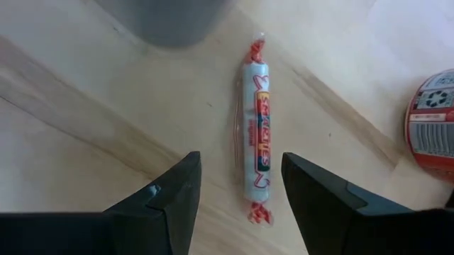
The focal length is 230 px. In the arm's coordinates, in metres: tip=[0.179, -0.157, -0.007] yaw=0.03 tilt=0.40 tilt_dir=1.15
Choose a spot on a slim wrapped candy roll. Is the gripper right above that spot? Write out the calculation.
Slim wrapped candy roll: pixel (255, 127)
Where the gripper would land: (247, 165)
Error right in the image ~ 0.003 m
Error up in the image ~ 0.018 m
Image right, in the arm's axes = (cos(yaw), sin(yaw)) = (cos(0.03), sin(0.03)) = (1.000, 0.030)
Image up, in the arm's axes = (-sin(yaw), cos(yaw)) = (-0.030, 1.000)
Move = error right * image right + error up * image up = 0.003 * (1.000, 0.030) + 0.018 * (-0.030, 1.000) = (0.002, 0.018) m
New position = tip + move = (0.179, -0.157) + (0.002, 0.018) = (0.181, -0.139) m
Distance to move = sqrt(0.002**2 + 0.018**2) = 0.018 m
Lined up (within 0.02 m)? 0.018 < 0.02, so yes
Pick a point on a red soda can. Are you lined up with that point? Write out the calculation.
Red soda can: pixel (433, 127)
Where the gripper would land: (247, 165)
Error right in the image ~ 0.097 m
Error up in the image ~ 0.018 m
Image right, in the arm's axes = (cos(yaw), sin(yaw)) = (cos(0.03), sin(0.03)) = (1.000, 0.030)
Image up, in the arm's axes = (-sin(yaw), cos(yaw)) = (-0.030, 1.000)
Move = error right * image right + error up * image up = 0.097 * (1.000, 0.030) + 0.018 * (-0.030, 1.000) = (0.096, 0.021) m
New position = tip + move = (0.179, -0.157) + (0.096, 0.021) = (0.275, -0.136) m
Distance to move = sqrt(0.096**2 + 0.021**2) = 0.098 m
Lined up (within 0.02 m)? 0.098 >= 0.02, so no
